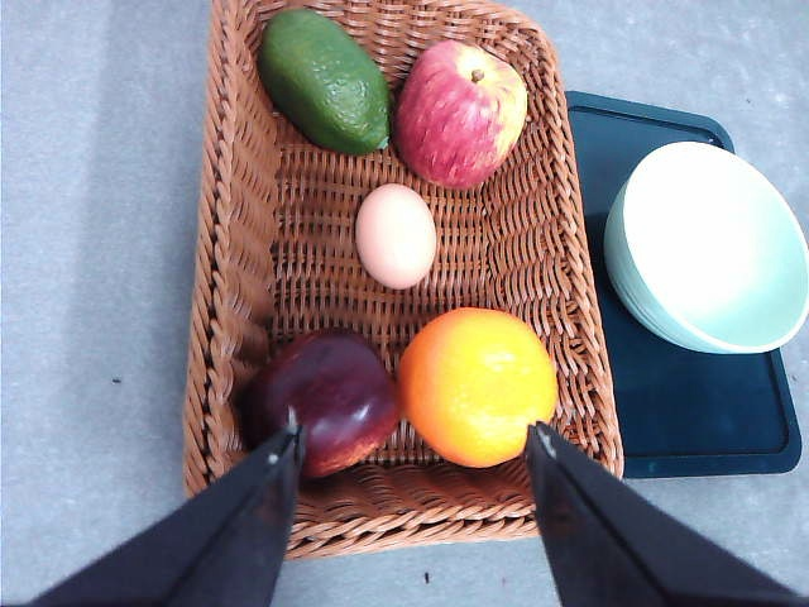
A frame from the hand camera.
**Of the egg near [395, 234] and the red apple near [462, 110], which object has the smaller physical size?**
The egg.

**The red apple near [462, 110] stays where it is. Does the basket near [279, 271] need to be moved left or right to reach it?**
Right.

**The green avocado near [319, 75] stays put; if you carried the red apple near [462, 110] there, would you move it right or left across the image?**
Left.

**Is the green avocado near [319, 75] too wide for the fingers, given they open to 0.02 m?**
Yes.

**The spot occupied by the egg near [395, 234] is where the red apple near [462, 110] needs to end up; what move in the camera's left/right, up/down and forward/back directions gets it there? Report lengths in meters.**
Left 0.034 m, down 0.064 m, back 0.001 m.

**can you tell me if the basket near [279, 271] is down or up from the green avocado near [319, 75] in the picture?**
Down.

